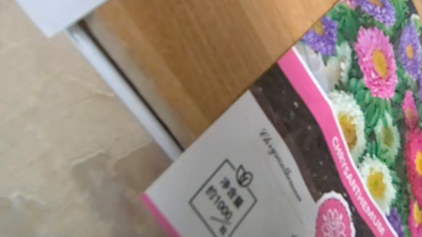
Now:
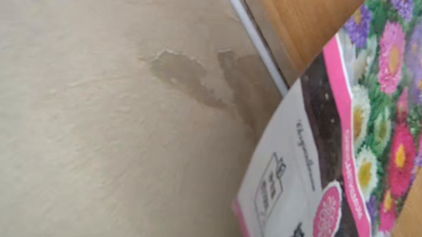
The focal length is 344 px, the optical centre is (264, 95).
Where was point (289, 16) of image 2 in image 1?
[199, 77]
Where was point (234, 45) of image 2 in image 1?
[108, 140]
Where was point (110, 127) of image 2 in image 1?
out of view
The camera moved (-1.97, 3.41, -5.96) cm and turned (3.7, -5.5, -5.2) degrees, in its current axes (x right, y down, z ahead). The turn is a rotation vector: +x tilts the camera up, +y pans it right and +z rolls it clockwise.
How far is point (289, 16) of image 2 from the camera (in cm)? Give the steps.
Same point in image 1: (199, 77)
Lens distortion: small, but non-square pixels can throw off triangulation
Depth: about 15.6 cm
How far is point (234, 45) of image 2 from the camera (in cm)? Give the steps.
Same point in image 1: (108, 140)
Lens distortion: small
Corrected for the turn = (108, 140) rotated by (-3.7, 5.5, 5.2) degrees = (141, 148)
Parallax in y = 148 - 45 = 103 px
Pixels from centre = 148 - 95 = 53 px
Depth = (focal length * move down - pixels from centre * move ahead) / parallax = (344 * 3.41 - 53 * (-5.96)) / 103 = (1173.04 - (-315.88)) / 103 = 1488.92 / 103 = 14.5 cm
